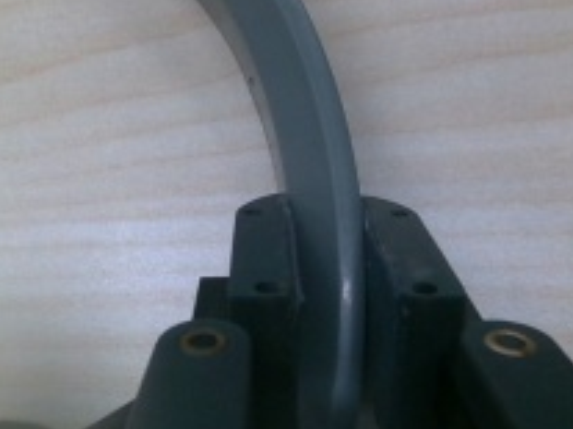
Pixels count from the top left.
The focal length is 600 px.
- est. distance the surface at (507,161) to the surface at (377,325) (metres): 0.056
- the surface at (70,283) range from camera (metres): 0.121
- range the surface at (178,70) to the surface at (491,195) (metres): 0.071
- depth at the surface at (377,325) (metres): 0.080
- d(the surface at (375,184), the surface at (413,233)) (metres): 0.037
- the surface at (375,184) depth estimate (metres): 0.120
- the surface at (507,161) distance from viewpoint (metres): 0.119
